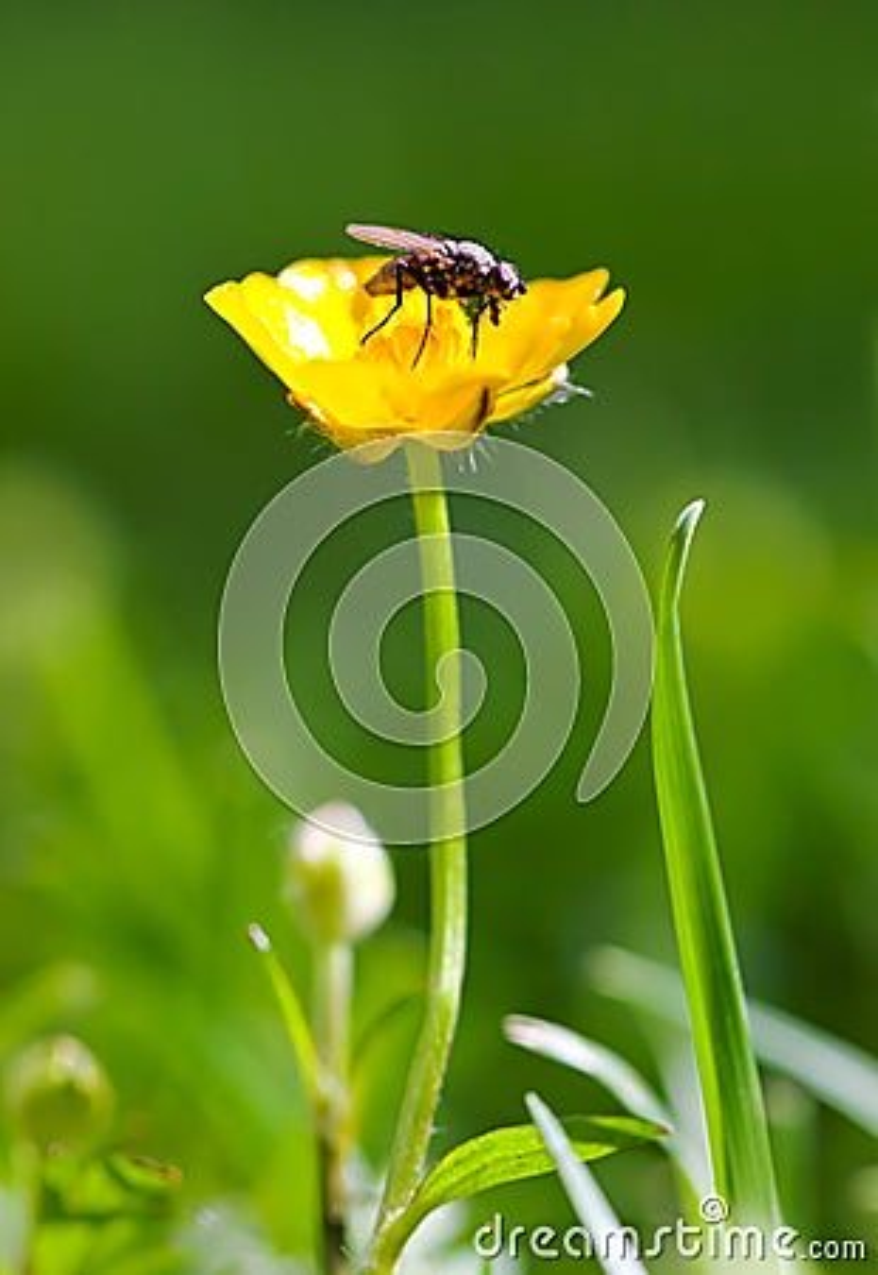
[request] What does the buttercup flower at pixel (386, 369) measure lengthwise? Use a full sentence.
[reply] Based on the photo, the length of the buttercup flower at pixel (386, 369) is estimated at 1.9 cm.
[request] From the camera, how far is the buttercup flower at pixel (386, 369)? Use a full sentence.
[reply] The camera is separated from the buttercup flower at pixel (386, 369) by 17.4 cm.
